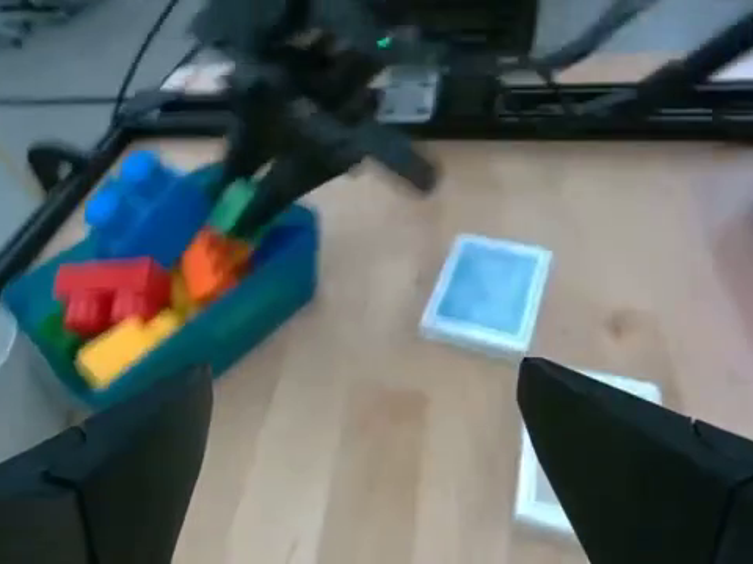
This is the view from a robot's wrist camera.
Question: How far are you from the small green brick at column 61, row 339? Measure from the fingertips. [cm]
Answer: About 27.1 centimetres.

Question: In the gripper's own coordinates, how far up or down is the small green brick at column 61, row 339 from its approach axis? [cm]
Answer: 8.5 centimetres down.

